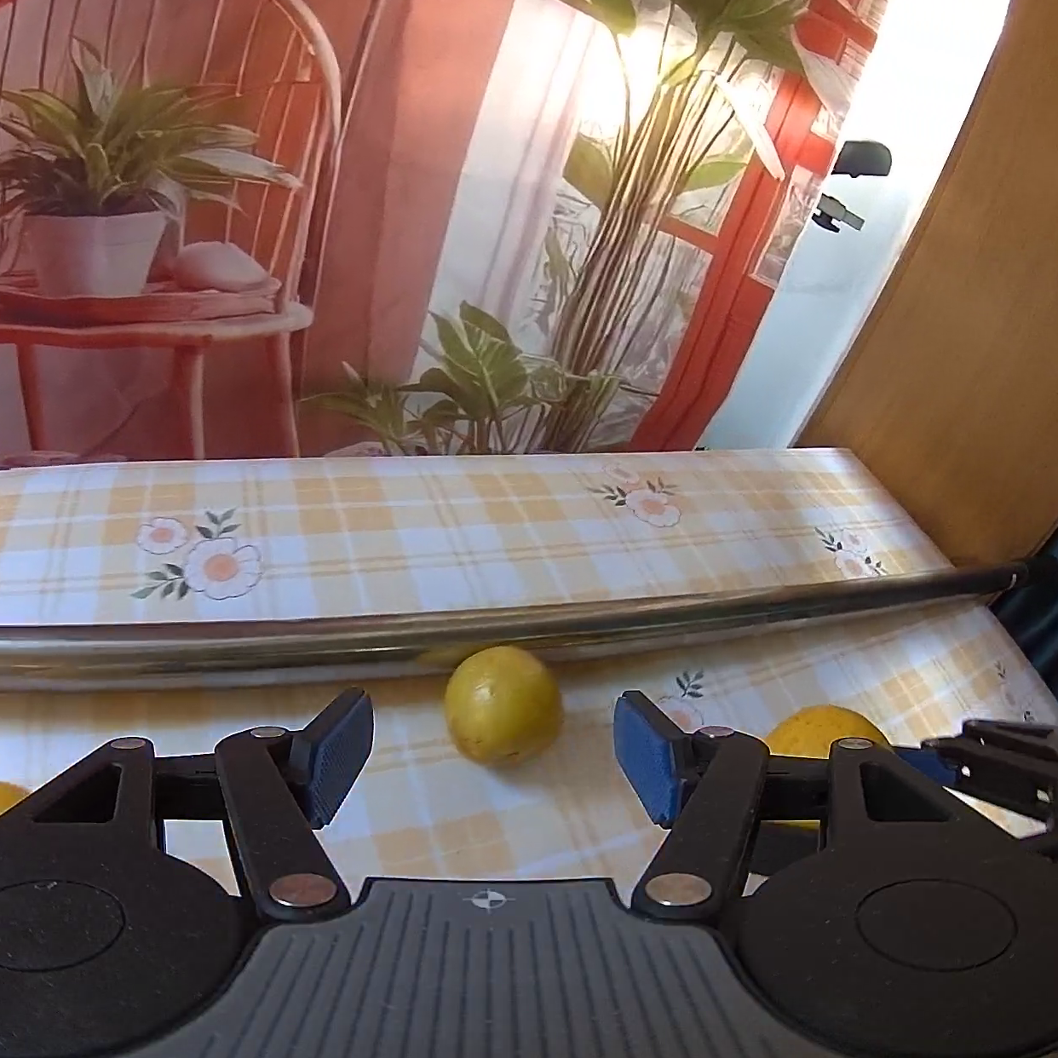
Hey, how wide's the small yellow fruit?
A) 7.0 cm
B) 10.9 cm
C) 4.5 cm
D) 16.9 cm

C)

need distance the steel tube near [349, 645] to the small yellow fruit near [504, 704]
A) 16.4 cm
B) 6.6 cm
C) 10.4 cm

B)

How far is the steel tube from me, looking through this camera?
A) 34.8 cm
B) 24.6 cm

B)

